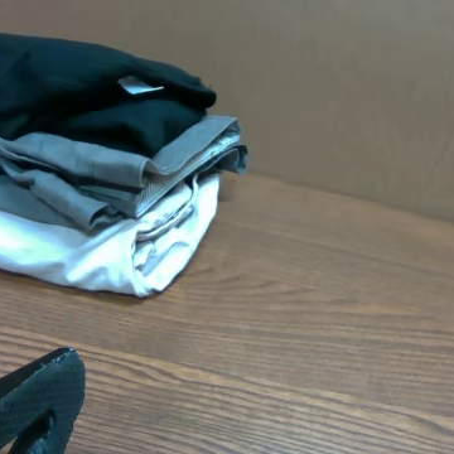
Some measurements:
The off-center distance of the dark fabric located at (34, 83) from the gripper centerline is 7.2 inches left.
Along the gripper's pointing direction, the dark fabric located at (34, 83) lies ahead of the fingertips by 9.7 inches.
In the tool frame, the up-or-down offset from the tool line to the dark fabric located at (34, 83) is 1.4 inches up.
